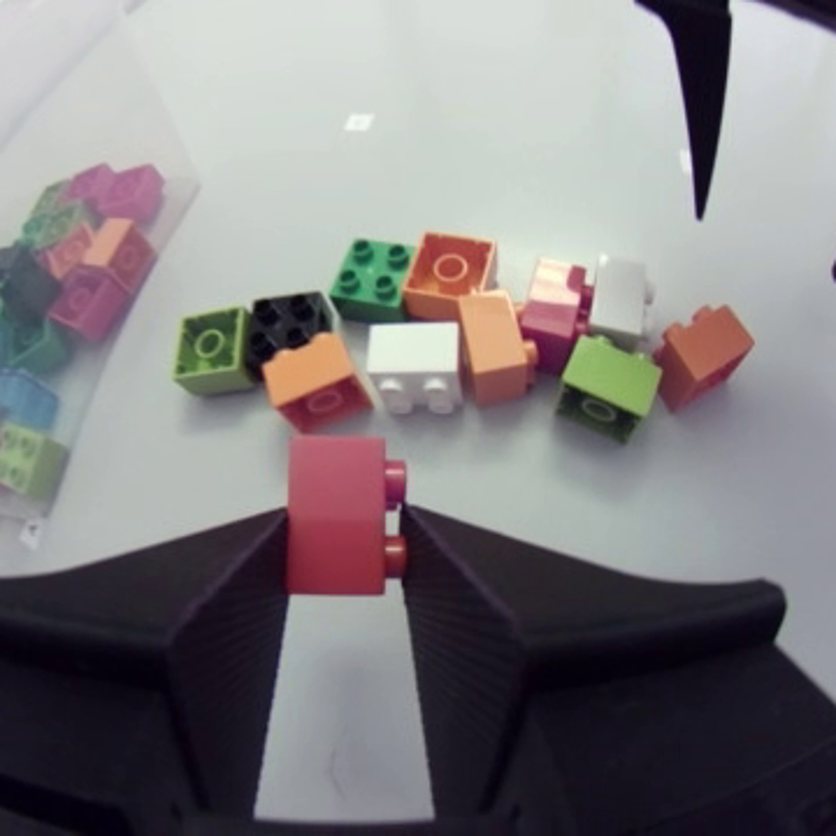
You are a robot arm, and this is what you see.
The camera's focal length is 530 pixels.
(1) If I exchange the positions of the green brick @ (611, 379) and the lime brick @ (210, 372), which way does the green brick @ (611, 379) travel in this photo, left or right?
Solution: left
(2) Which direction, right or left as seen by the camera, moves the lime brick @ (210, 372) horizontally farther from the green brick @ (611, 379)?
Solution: left
